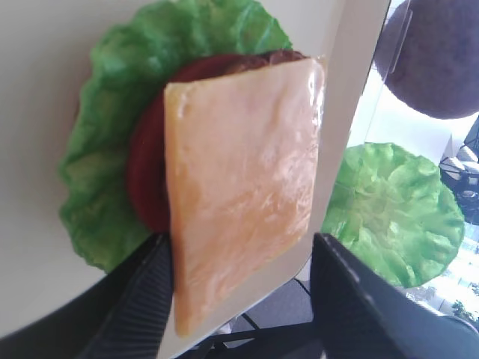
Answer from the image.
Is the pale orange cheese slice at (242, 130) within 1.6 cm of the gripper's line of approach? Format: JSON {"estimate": false}
